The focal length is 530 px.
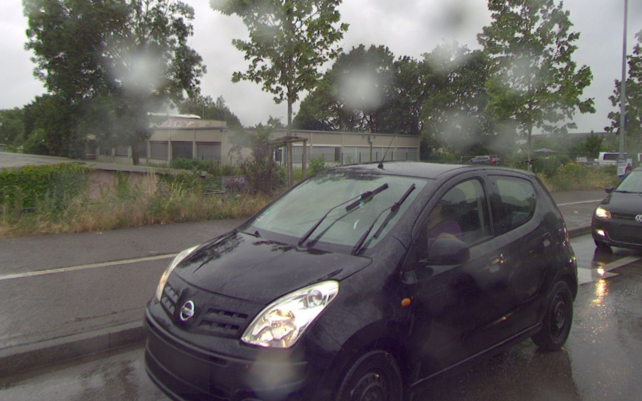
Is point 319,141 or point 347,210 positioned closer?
point 347,210

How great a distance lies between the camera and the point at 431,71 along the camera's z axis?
66.5 metres

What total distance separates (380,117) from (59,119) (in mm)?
49186

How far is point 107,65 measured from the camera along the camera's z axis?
1246 inches

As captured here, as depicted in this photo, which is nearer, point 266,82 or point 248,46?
point 266,82

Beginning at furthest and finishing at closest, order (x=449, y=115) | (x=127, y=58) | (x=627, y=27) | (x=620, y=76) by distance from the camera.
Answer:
(x=449, y=115), (x=127, y=58), (x=620, y=76), (x=627, y=27)

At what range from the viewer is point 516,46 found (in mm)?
19808

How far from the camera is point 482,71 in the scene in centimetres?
6443

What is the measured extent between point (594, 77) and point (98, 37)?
25.5 metres

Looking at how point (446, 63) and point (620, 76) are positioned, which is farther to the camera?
point (446, 63)

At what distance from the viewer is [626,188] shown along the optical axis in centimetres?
941

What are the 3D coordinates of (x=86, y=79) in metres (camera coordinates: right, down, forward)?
(-14.72, -7.22, 31.34)

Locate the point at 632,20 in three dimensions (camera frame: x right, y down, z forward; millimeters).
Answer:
(13831, -7748, 24166)

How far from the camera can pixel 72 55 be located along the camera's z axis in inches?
1158

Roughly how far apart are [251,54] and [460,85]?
53.9 metres

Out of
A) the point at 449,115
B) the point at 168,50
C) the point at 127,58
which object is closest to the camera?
the point at 127,58

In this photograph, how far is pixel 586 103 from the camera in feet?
68.0

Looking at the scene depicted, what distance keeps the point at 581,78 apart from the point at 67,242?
20072 millimetres

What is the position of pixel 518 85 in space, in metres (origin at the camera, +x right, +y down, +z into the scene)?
(7.73, -4.39, 21.17)

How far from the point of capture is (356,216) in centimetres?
471

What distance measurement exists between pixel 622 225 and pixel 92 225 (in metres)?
8.31

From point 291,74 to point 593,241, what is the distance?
7.02m

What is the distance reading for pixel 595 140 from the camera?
71.9 meters
